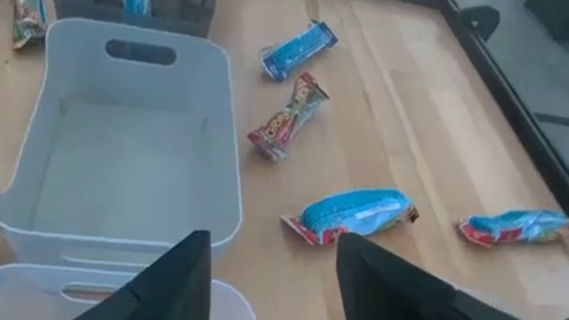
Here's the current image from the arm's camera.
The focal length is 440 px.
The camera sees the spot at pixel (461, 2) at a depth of 72.5cm.
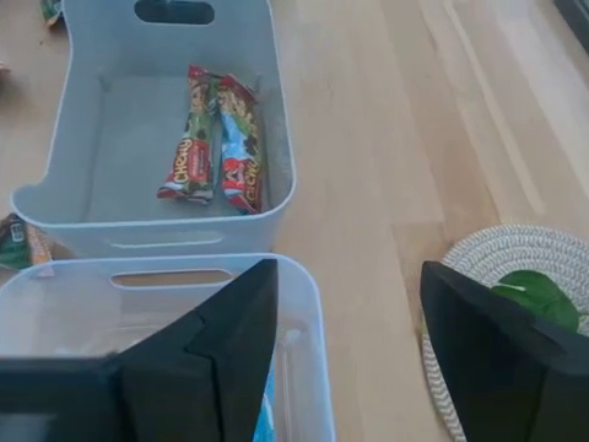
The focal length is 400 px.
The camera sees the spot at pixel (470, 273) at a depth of 27.6cm.
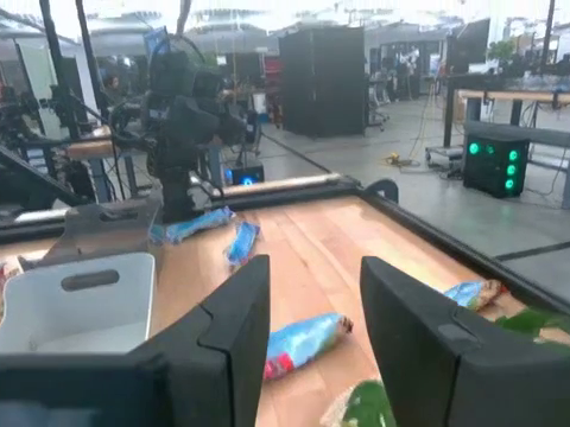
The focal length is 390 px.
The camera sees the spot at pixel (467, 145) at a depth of 363.4cm.
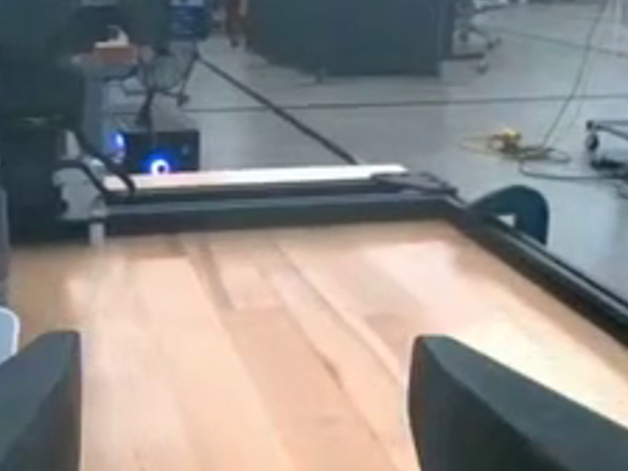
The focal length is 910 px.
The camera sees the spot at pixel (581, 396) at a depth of 53.9cm.
